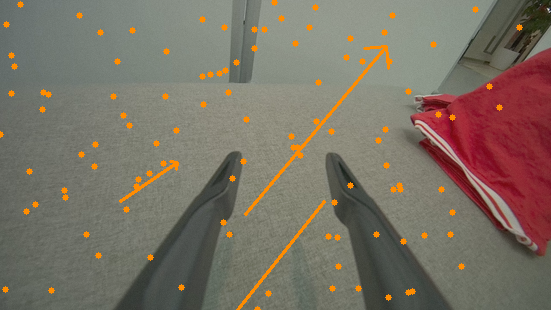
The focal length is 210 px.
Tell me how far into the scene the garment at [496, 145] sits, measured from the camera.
232 mm.
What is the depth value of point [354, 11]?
644 mm.
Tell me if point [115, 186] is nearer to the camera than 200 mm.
Yes.
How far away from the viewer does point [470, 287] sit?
149 mm.
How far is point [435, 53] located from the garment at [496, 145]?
921 mm.
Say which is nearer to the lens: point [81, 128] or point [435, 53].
Point [81, 128].
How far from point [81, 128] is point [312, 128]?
234 mm.
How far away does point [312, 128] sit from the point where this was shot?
257 mm.
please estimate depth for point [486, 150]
236 mm.
